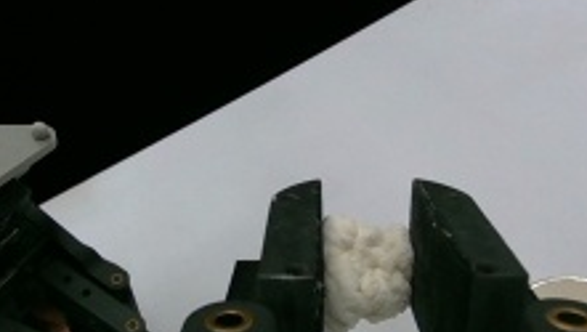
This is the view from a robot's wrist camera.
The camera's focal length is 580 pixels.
Question: How far is pixel (394, 266) located from pixel (585, 3) in mm? Answer in JSON.
Answer: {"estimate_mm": 415}

Question: Taking depth into account, what's the distance between pixel (474, 250) and pixel (535, 317) in mm? Answer in JSON.
Answer: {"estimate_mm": 12}

Question: How much distance separates the camera from pixel (136, 179) in mm? Answer in JSON.
Answer: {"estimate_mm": 463}

Question: If I'm looking through this camera, how far away is pixel (561, 266) in mm? Answer in JSON.
Answer: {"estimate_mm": 261}

